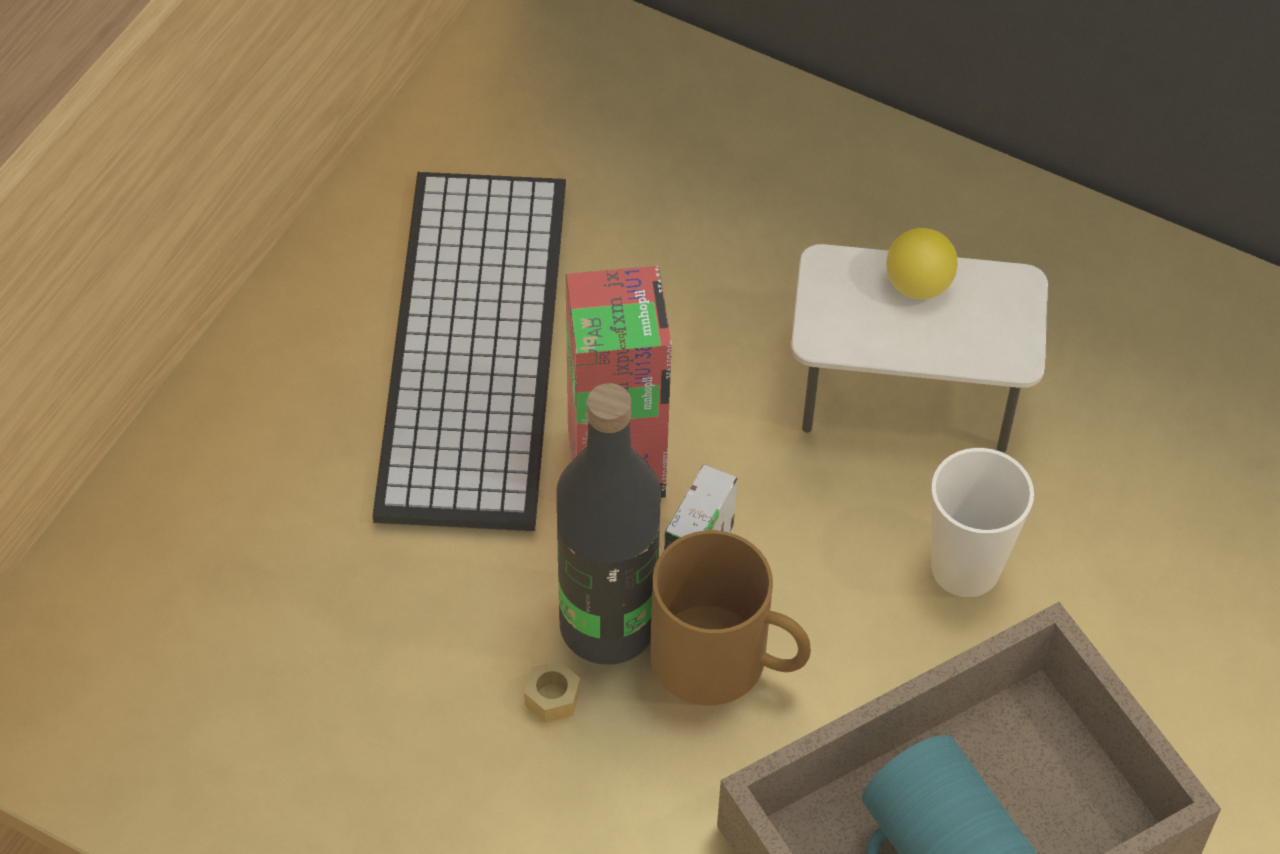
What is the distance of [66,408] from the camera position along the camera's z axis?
81.00 inches

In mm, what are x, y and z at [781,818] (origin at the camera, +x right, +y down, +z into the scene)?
(106, 292, 1971)

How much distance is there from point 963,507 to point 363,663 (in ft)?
1.59

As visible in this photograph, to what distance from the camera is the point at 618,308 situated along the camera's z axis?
1980 millimetres

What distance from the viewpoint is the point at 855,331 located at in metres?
2.10

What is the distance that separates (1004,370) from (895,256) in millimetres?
124

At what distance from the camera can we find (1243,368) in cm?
221.6

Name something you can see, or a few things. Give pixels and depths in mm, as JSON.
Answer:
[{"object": "keyboard", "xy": [472, 353], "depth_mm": 2197}, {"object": "mug", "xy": [715, 598], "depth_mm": 2063}]

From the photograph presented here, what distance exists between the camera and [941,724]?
2.02m

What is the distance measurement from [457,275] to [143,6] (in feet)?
4.20

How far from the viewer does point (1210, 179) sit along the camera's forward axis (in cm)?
225.4

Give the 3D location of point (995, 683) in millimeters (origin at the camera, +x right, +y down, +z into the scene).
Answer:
(271, 196, 2016)

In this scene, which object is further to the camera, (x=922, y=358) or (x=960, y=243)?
(x=960, y=243)

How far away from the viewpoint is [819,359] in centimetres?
208.0

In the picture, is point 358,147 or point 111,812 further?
point 358,147

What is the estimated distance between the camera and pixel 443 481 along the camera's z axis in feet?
6.96

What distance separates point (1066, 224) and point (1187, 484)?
28.0 centimetres
